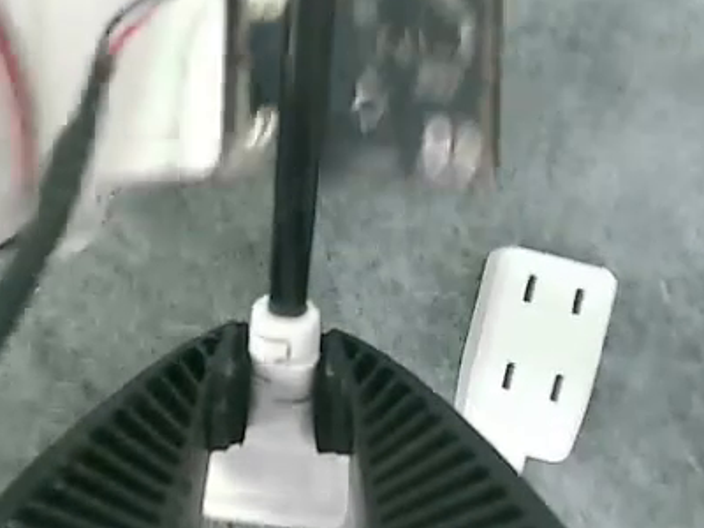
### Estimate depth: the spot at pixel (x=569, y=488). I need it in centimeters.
22.0cm

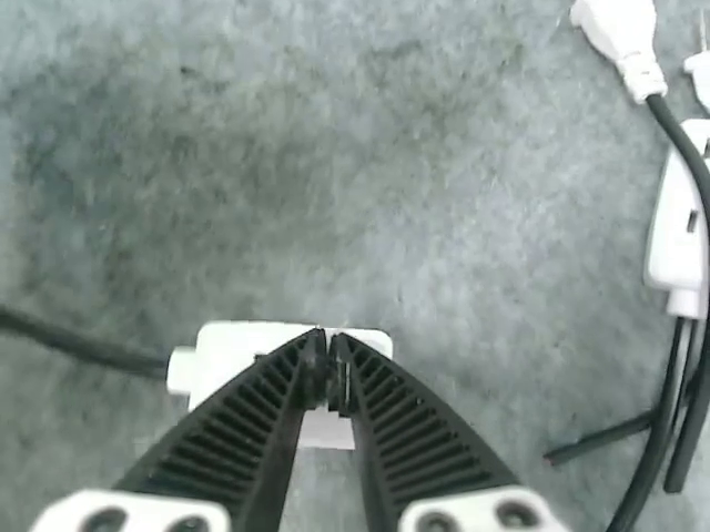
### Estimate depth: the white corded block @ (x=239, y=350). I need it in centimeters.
13.3cm

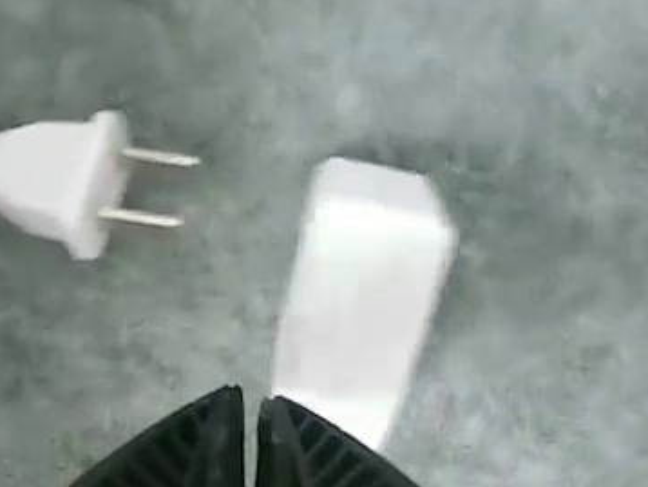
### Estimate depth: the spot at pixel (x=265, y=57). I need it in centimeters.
14.9cm

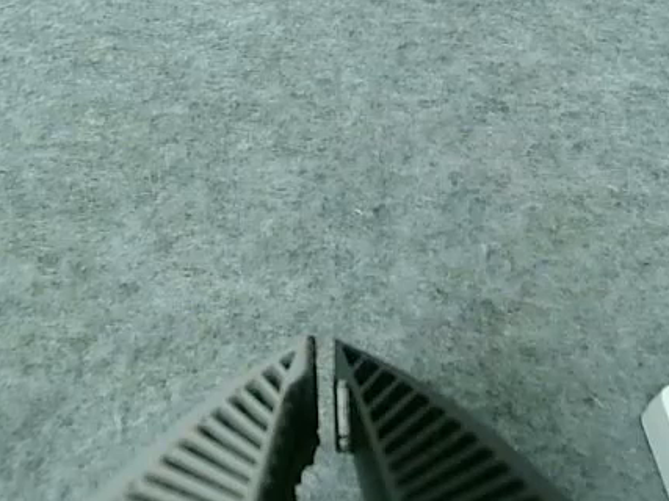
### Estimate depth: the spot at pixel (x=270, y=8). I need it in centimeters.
26.5cm

